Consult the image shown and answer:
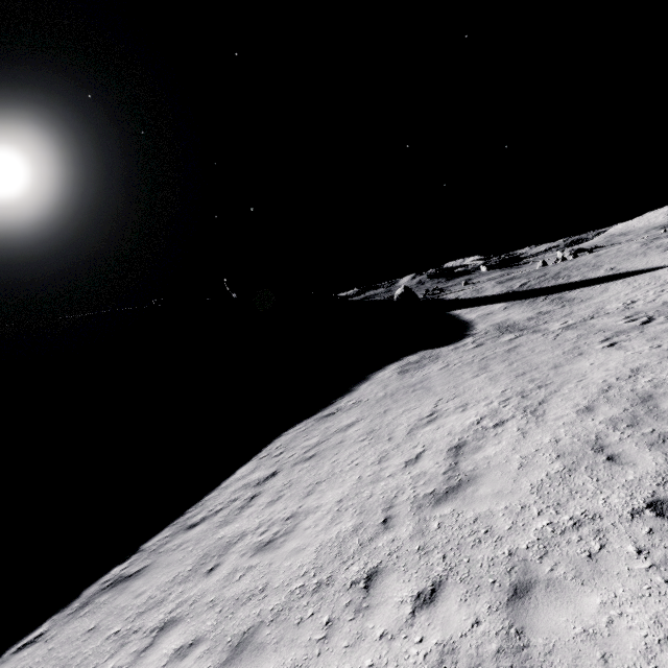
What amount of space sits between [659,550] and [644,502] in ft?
2.92

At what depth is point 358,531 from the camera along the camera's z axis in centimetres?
666

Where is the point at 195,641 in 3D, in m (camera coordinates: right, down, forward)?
(-2.31, 5.13, 5.57)

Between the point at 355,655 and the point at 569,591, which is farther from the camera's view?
the point at 355,655

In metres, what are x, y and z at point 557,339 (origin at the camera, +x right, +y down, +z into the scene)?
(10.26, 0.26, 15.30)

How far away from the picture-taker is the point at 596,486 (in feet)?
17.3

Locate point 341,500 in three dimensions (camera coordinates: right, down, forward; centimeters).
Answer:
(19, 405, 812)

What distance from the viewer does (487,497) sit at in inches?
240

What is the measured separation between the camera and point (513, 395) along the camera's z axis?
33.6 feet

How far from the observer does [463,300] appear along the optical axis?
4453 cm

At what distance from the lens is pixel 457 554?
5102 mm

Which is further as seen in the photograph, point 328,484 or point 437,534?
point 328,484

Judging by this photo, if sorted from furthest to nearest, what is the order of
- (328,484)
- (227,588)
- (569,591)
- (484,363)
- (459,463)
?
1. (484,363)
2. (328,484)
3. (459,463)
4. (227,588)
5. (569,591)

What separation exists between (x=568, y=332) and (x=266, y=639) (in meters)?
17.2

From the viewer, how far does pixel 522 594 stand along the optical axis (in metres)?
4.09

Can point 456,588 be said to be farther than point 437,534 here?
No

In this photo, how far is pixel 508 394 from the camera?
1045cm

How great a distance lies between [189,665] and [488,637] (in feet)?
14.8

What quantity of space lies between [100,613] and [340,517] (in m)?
5.77

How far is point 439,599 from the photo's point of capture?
4484 mm

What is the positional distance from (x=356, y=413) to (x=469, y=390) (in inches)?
186

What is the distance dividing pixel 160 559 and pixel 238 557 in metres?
2.81

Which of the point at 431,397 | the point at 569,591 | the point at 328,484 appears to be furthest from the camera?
the point at 431,397
